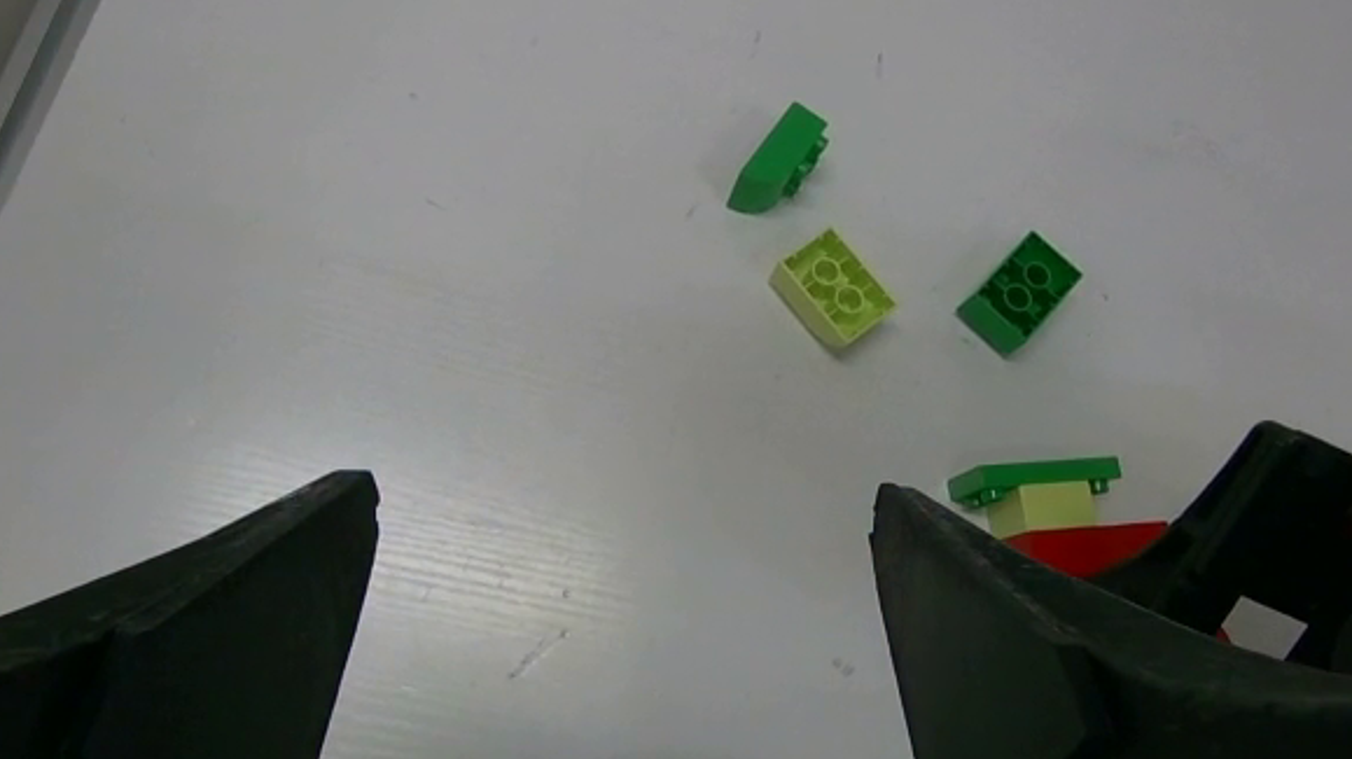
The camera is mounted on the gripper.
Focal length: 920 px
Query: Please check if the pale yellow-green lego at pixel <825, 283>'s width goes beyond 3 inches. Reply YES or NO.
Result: NO
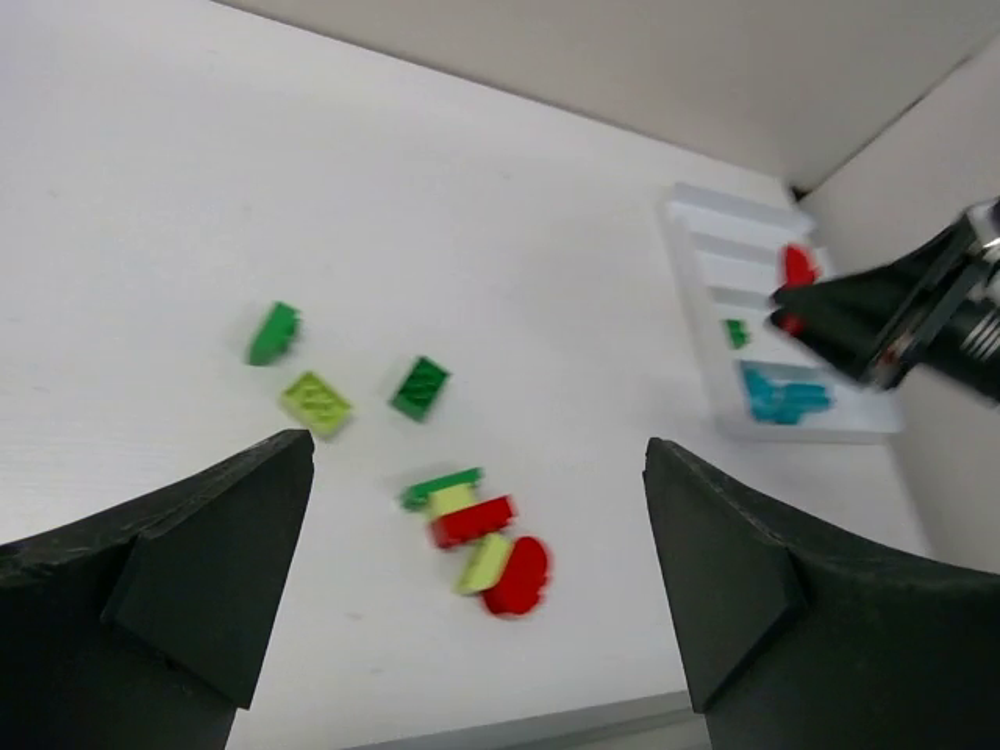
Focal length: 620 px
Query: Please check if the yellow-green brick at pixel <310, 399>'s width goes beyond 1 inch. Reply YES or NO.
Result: YES
